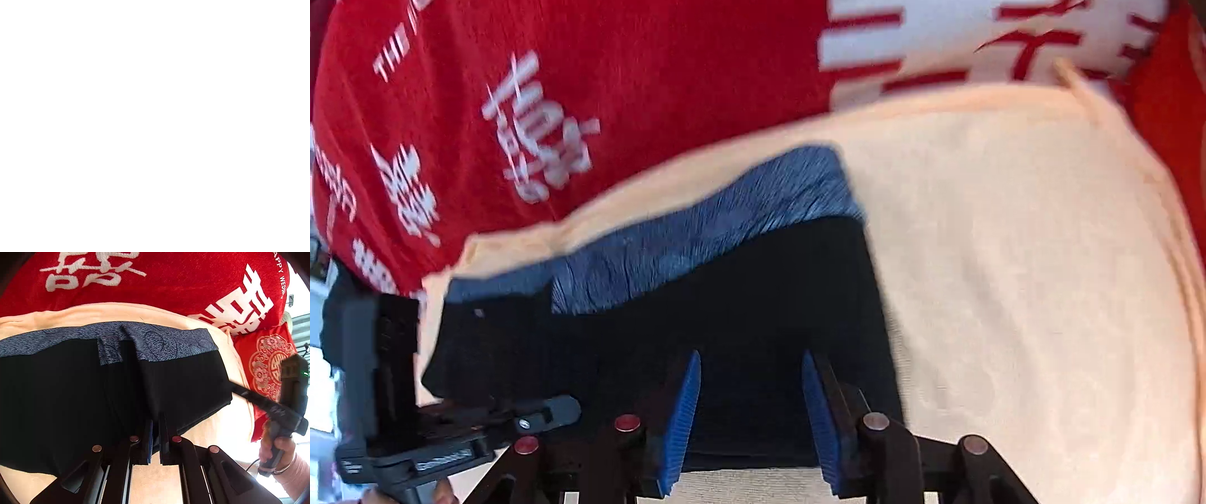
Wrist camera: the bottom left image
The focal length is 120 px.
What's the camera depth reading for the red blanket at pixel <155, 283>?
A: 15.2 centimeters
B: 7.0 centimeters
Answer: A
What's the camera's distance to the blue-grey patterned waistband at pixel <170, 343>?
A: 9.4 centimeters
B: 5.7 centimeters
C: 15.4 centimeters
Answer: C
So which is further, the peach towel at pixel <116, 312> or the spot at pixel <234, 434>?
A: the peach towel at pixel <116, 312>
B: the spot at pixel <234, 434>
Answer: B
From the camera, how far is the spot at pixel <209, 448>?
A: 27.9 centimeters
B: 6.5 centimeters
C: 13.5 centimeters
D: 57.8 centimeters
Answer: B
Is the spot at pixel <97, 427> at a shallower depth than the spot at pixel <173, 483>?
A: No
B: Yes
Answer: B
